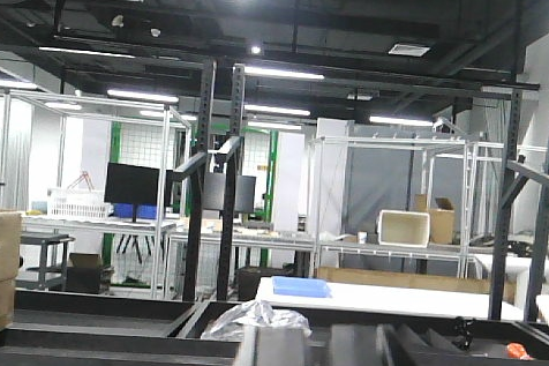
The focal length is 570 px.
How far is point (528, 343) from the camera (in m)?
1.941
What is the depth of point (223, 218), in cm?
202.0
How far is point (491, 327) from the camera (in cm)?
204.7
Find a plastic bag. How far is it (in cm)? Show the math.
Location: (237, 316)
Edges: (211, 323), (302, 316)
Span in pixels = √((302 − 211)² + (323 − 316)²) = 91 px
Real span ≈ 27.8 cm
Distance from the camera = focal length × real span / span in pixels = 570 × 27.8 / 91 = 174.1 cm
